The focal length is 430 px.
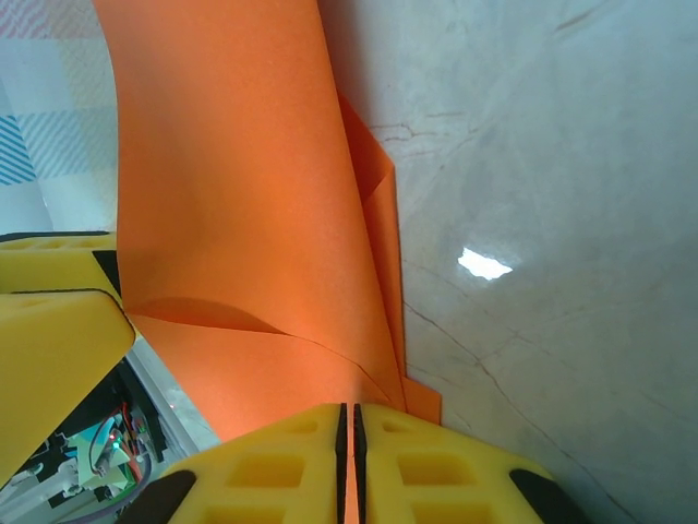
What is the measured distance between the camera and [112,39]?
0.106m

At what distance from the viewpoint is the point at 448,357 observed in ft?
0.234

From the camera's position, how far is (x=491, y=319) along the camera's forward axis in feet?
0.204

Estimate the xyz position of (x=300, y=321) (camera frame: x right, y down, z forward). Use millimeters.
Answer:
(-9, 12, 92)

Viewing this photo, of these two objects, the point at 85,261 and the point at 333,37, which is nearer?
the point at 333,37

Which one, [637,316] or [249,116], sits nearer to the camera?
[637,316]

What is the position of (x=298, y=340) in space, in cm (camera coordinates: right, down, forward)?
(-1.0, 1.7, 9.5)

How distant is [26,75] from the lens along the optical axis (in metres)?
0.340

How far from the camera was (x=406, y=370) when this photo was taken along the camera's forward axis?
0.081 meters

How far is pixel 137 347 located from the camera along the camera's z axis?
333 mm

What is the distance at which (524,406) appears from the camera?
62 millimetres

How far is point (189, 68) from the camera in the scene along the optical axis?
0.287 feet

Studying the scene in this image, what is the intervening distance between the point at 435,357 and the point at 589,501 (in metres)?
0.029

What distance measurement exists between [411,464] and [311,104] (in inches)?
2.36

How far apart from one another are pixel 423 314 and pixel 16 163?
0.666 metres

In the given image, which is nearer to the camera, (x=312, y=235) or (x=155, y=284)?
(x=312, y=235)

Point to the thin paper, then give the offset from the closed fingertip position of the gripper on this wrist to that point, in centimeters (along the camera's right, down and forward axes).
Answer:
[240, 218], offset (-2.4, -4.5, 0.0)

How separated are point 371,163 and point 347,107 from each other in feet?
0.034
